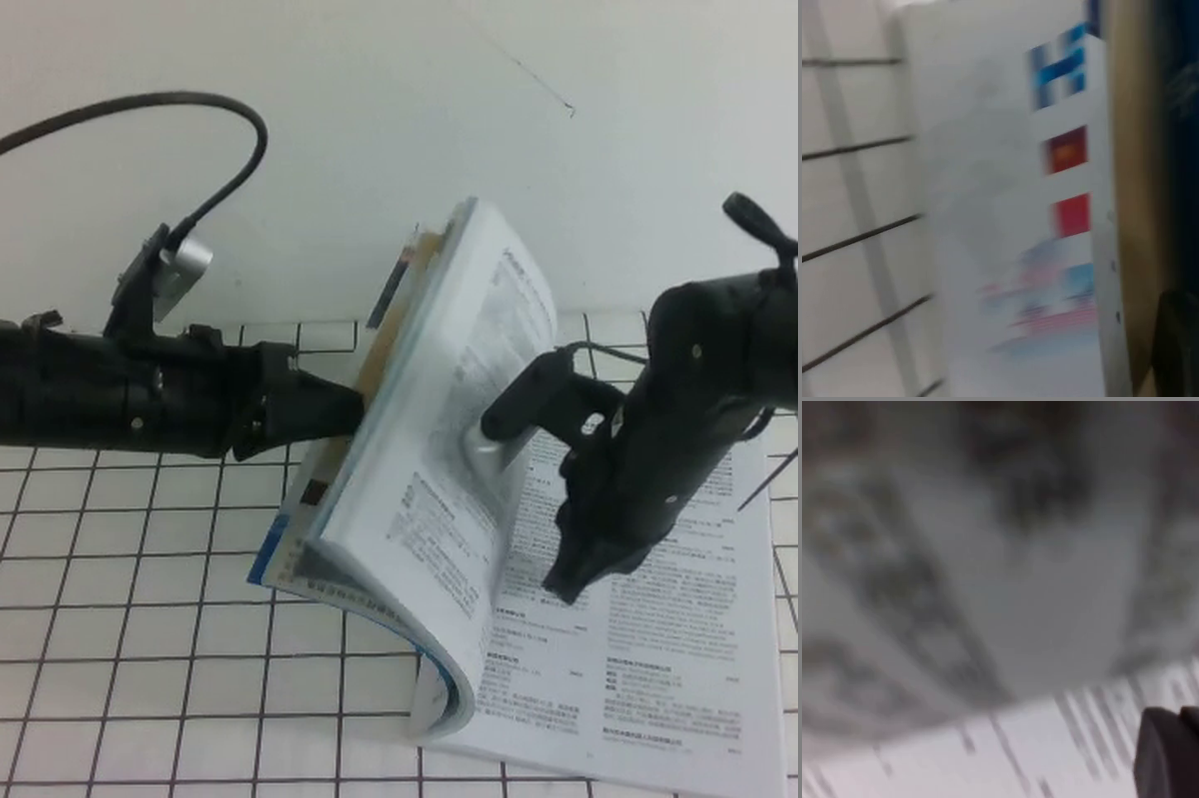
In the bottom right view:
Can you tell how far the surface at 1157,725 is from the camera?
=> Approximately 0.106 meters.
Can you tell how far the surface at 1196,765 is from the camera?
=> Approximately 0.089 meters.
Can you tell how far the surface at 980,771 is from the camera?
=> Approximately 0.140 meters.
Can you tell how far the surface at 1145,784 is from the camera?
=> Approximately 0.111 meters.
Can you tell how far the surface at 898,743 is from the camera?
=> Approximately 0.139 meters.
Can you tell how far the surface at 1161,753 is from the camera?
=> Approximately 0.097 meters.
